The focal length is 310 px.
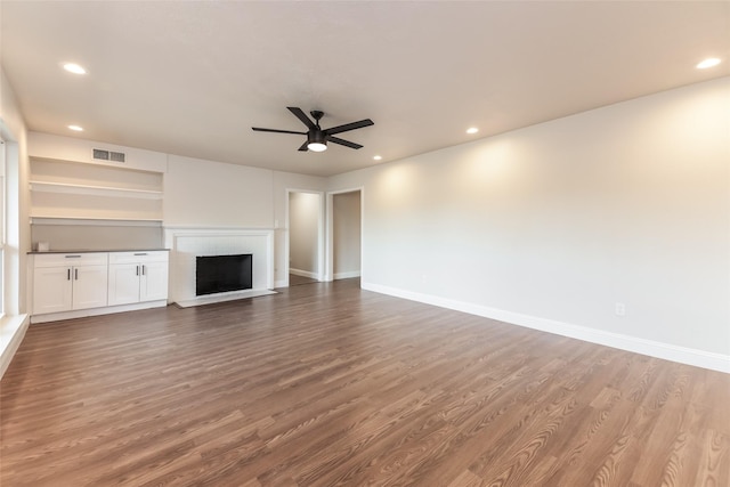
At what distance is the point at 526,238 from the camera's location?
13.4ft

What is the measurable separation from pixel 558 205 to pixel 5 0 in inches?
198

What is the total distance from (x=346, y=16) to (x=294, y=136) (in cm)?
253

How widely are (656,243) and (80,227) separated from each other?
299 inches

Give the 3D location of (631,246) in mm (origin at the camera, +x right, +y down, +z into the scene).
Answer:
(2811, 36, 3256)

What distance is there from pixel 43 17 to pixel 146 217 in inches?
151

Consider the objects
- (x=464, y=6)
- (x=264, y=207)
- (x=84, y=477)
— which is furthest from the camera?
(x=264, y=207)

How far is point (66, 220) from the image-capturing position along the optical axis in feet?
15.4

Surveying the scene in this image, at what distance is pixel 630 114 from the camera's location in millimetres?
3238

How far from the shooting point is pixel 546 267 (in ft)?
12.8

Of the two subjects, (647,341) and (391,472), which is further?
(647,341)

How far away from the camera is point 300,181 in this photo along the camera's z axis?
7.11 m

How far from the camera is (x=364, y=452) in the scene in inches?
69.0

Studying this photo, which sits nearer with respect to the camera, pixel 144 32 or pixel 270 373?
pixel 144 32

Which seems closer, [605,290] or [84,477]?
[84,477]

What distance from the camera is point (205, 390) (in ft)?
7.89

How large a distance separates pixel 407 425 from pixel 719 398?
7.98 ft

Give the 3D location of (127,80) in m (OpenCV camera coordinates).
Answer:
(-2.15, -1.48, 2.79)

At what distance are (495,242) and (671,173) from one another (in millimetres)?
1916

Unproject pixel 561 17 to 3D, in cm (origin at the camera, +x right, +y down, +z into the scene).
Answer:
(127, -146, 199)

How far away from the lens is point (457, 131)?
422 cm

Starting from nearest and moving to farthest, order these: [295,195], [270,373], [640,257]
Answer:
[270,373]
[640,257]
[295,195]

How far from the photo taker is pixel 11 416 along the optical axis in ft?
6.64
